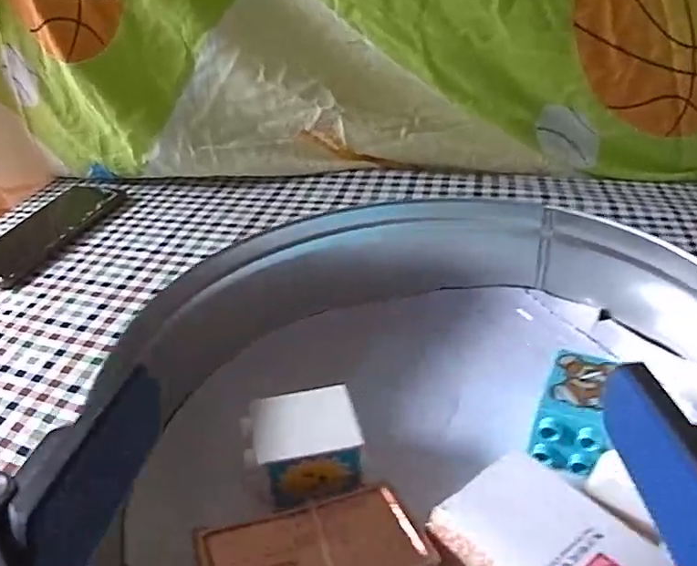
The camera depth at the spot at 270,97 is 45 centimetres.
The spot at 685,243 and the spot at 364,337 are 26 centimetres apart.
Between the spot at 685,243 and the spot at 239,517, the object deeper in the scene is the spot at 685,243.
From the viewpoint of this photo, the spot at 584,274 is 28 centimetres away.
In camera coordinates, the spot at 31,496 has a depth of 7 centimetres.
As for the spot at 207,491 and the spot at 364,337, the farther away is the spot at 364,337.
